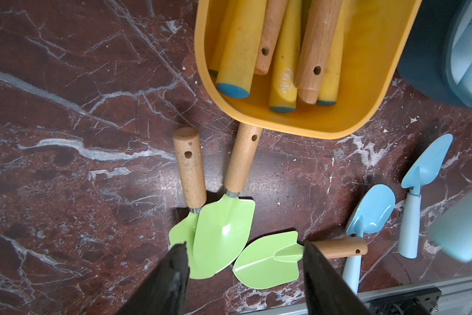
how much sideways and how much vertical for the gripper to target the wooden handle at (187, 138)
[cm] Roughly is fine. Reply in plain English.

The planar move that aligns the end effector with the wooden handle at (187, 138) is 5 cm to the left and 1 cm up.

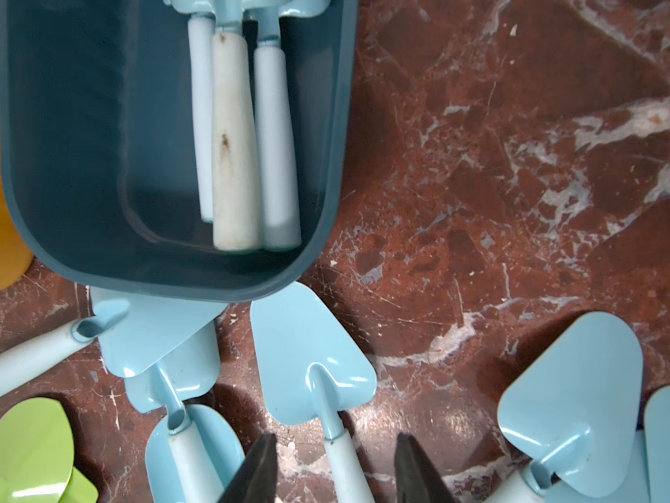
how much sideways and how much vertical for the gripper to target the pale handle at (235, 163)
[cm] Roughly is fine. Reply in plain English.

The planar move that aligns the end effector with the pale handle at (235, 163) is 5 cm to the left and 6 cm up.

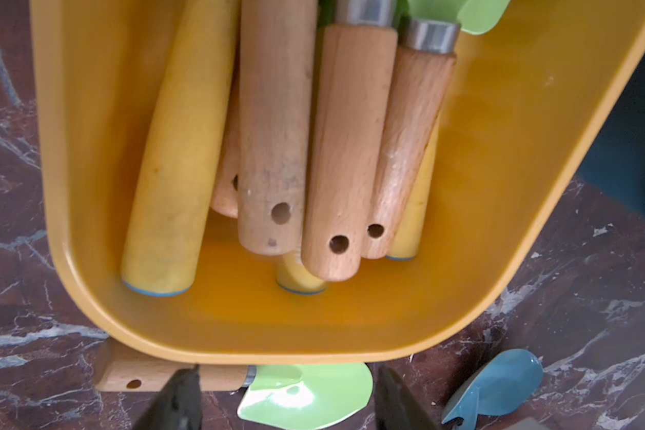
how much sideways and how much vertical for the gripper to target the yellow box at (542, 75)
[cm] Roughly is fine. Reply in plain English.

The planar move that aligns the end effector with the yellow box at (542, 75) is 10 cm to the right and 7 cm up.

